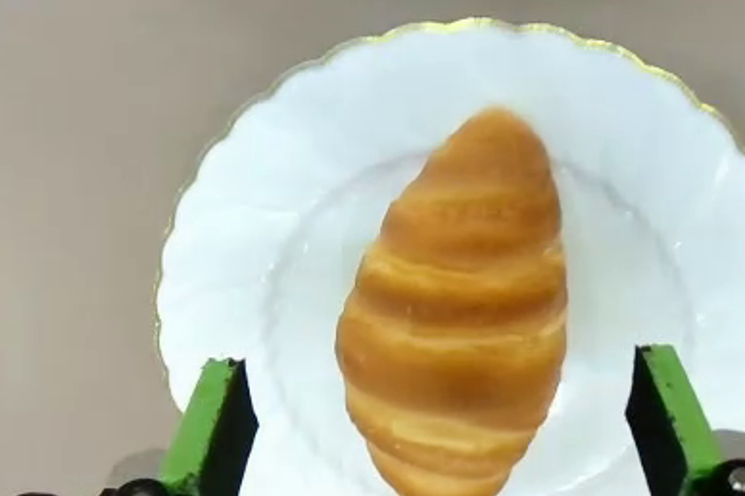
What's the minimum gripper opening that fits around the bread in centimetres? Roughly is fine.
6 cm
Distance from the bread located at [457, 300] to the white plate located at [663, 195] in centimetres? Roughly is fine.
7 cm
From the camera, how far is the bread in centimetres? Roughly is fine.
19 cm
